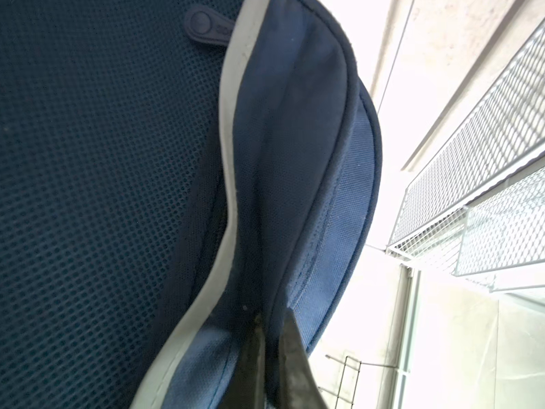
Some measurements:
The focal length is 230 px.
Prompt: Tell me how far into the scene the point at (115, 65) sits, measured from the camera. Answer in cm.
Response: 7.6 cm

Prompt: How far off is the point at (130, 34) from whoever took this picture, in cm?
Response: 7.8 cm

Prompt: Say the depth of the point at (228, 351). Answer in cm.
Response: 9.0 cm

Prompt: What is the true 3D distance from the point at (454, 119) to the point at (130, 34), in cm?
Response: 33.7 cm

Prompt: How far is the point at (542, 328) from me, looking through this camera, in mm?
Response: 631 mm

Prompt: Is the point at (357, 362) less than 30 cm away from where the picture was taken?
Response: no

